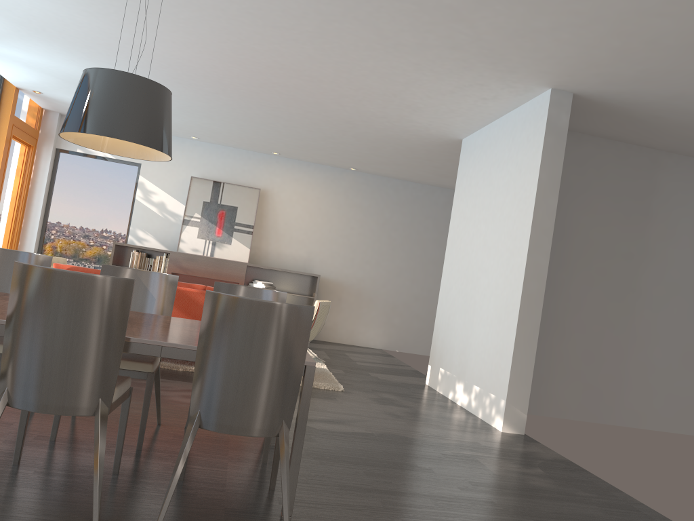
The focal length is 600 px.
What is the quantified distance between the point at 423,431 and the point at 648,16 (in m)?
3.43

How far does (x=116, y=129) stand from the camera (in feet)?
9.55

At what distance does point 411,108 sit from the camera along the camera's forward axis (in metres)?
6.76

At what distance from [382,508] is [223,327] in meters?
1.31

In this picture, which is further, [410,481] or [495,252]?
[495,252]

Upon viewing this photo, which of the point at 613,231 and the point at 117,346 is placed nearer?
the point at 117,346

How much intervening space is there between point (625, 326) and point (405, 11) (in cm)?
438

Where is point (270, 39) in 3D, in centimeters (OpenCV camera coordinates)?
(-69, -194, 542)

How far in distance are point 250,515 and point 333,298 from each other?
8.24 meters

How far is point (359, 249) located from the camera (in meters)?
11.0

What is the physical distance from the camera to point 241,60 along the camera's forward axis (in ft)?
19.9

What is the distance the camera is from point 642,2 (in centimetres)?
382

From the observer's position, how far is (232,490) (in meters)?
2.95

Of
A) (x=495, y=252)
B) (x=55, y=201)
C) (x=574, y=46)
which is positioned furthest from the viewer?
(x=55, y=201)

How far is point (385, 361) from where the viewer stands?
928 centimetres

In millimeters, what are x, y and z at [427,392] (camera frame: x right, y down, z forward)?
(923, 1575, 6908)

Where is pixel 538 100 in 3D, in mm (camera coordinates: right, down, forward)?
(1825, -1478, 5728)

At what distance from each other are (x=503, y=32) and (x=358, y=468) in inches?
130

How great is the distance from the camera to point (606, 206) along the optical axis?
673 cm

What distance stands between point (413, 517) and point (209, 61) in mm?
4998

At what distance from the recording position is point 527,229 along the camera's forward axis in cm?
551

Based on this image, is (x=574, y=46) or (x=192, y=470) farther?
(x=574, y=46)

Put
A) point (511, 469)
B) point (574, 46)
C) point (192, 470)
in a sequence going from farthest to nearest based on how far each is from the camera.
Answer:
point (574, 46) → point (511, 469) → point (192, 470)
